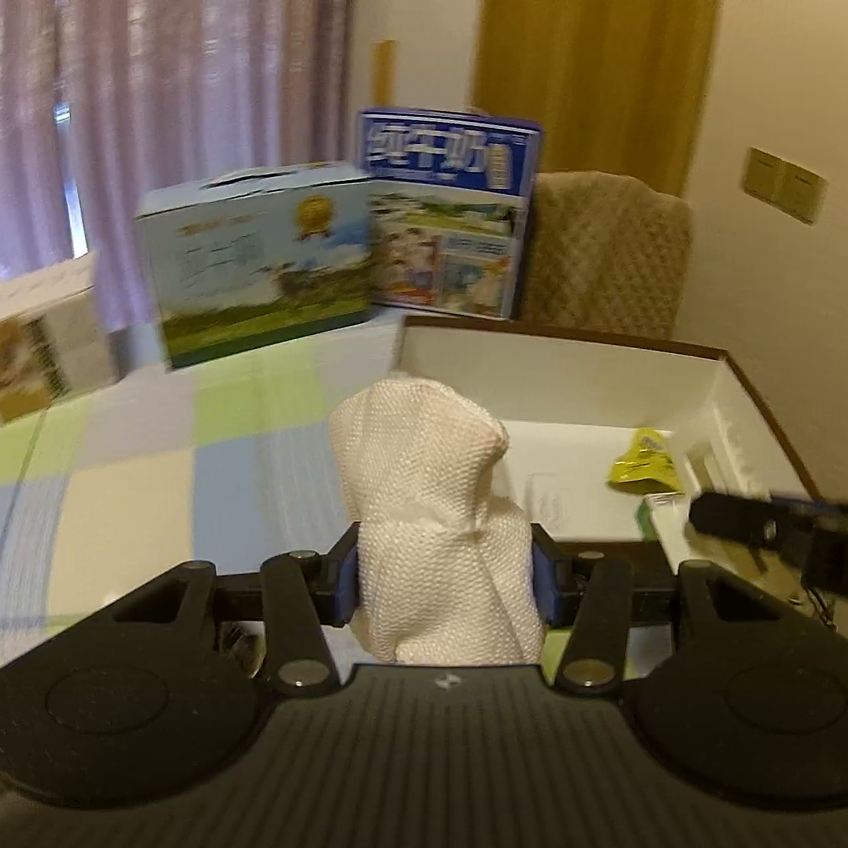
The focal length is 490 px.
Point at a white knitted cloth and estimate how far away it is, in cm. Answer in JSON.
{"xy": [445, 548], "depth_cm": 11.7}
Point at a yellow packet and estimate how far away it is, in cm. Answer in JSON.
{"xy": [644, 469], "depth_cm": 45.0}
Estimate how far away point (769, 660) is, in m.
0.054
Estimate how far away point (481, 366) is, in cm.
47.6
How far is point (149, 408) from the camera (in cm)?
47.6
